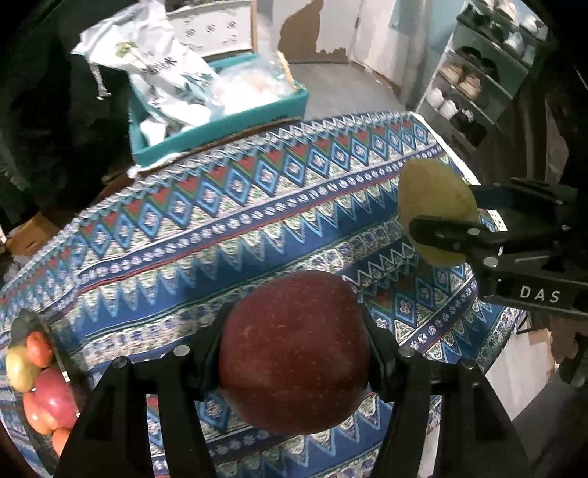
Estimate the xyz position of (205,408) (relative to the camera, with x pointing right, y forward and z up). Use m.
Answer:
(-0.076, 0.150, -0.141)

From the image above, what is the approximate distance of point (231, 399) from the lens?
7.2cm

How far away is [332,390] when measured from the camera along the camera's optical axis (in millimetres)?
67

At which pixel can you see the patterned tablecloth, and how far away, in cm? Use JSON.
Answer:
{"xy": [221, 228], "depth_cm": 23.0}

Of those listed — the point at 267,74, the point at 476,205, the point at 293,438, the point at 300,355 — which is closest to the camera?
the point at 300,355

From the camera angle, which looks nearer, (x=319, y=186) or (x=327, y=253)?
(x=327, y=253)

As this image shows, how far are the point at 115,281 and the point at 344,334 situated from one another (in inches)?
8.88

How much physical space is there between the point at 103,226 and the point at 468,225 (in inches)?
12.97

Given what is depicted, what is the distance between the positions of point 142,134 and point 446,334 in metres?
0.610

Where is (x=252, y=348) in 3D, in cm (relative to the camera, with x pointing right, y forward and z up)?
(-1.4, 7.3, -3.5)

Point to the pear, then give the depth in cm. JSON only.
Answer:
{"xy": [434, 206], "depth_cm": 12.1}

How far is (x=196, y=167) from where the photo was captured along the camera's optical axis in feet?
0.775

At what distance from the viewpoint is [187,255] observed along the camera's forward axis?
0.213 meters

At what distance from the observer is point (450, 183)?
0.118 metres

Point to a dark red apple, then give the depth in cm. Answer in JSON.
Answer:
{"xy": [294, 353], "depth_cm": 7.0}

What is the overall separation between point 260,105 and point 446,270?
391mm

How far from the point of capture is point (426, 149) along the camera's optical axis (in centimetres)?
30.6

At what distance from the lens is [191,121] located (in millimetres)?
340

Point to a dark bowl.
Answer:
[22, 324]

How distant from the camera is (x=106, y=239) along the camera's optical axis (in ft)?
0.622

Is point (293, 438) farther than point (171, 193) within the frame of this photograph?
No
